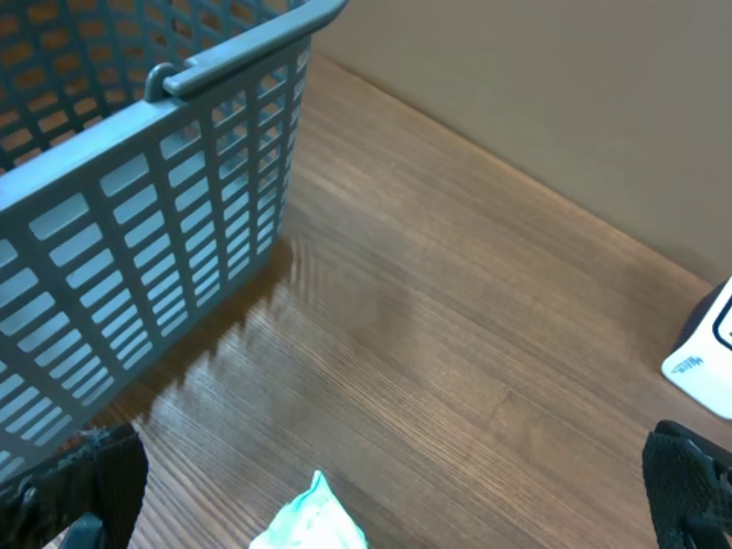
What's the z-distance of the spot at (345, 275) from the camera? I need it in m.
about 0.522 metres
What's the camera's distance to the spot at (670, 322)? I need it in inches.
about 21.1 inches
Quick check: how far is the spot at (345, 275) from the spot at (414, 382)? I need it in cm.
about 13.4 centimetres
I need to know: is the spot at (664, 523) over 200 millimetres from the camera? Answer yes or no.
no
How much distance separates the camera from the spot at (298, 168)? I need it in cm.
about 59.9 centimetres
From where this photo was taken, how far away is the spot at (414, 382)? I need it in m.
about 0.463 metres
